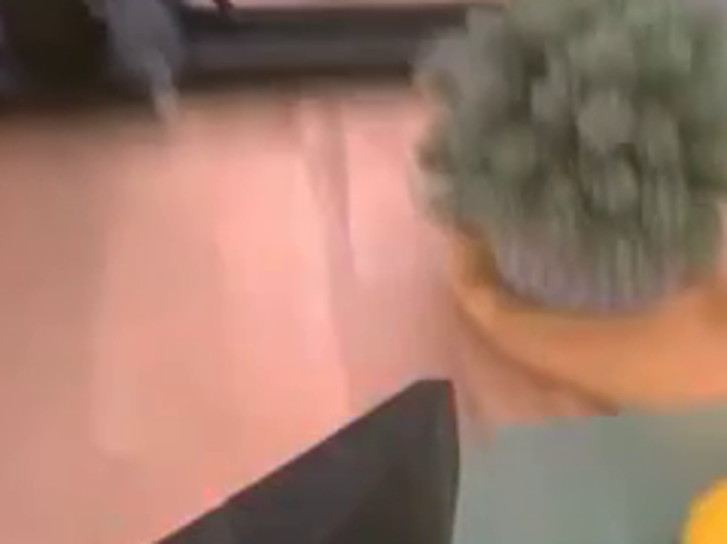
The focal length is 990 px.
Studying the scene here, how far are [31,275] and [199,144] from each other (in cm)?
11.8

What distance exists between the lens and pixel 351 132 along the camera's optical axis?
1.828 ft

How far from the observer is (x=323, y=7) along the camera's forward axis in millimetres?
627

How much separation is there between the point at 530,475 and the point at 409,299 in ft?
0.49

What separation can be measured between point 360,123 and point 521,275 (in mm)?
187

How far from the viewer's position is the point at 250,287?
1.522ft

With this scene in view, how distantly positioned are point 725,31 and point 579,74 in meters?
0.07

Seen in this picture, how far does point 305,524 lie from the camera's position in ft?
0.24

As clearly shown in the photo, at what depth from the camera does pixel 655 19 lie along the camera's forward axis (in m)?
0.36

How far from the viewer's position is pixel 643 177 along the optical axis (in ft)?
1.15

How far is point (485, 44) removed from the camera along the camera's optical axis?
38.4cm

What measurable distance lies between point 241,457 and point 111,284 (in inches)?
4.57

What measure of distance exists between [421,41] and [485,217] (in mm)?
248

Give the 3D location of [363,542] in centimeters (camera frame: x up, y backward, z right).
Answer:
(-2.2, -8.1, 0.0)

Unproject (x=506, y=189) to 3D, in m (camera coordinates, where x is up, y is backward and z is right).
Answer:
(0.031, -0.374, 0.055)

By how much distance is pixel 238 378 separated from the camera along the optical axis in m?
0.42

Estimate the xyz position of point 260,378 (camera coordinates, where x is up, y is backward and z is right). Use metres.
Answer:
(-0.044, -0.423, -0.039)

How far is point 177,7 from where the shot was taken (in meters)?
0.60
